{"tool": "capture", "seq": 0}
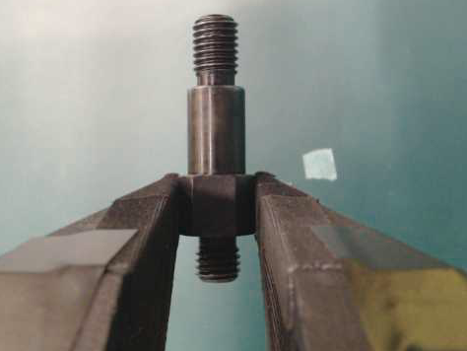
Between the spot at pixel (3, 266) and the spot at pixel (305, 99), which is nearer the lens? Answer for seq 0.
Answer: The spot at pixel (3, 266)
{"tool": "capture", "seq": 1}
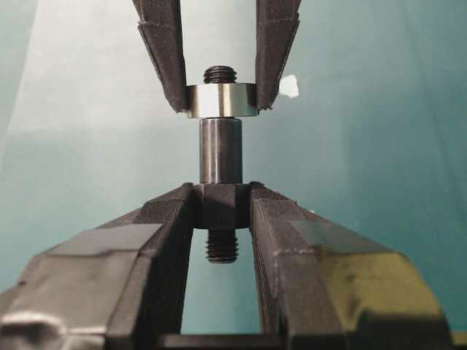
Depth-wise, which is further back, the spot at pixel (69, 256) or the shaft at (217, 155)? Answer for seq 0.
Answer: The shaft at (217, 155)
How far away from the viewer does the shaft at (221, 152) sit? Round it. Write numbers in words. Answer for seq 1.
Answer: Sixteen centimetres
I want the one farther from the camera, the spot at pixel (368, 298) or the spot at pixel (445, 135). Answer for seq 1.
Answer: The spot at pixel (445, 135)
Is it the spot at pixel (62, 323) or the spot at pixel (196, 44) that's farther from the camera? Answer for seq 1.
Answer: The spot at pixel (196, 44)
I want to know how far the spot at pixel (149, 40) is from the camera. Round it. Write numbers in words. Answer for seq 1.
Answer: Thirteen centimetres
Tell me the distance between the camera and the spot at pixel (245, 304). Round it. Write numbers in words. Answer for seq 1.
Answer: Twenty-three centimetres
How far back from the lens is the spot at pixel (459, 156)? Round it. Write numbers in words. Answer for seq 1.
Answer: Twenty-four centimetres
